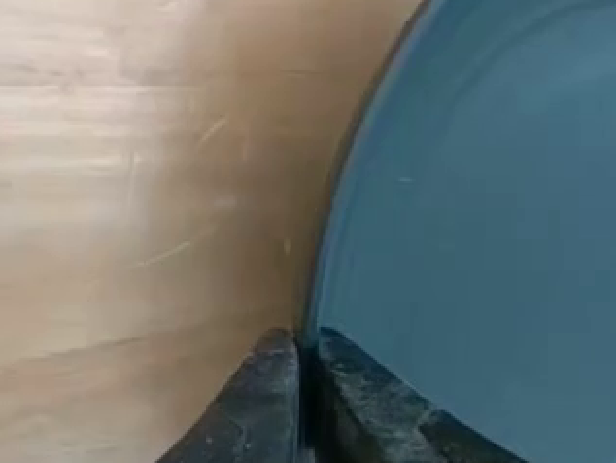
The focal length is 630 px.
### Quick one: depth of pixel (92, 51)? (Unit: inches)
4 inches.

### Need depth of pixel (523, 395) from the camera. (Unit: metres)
0.15 metres.

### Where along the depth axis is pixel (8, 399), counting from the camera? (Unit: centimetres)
10 centimetres.

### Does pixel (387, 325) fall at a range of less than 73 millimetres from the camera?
No.

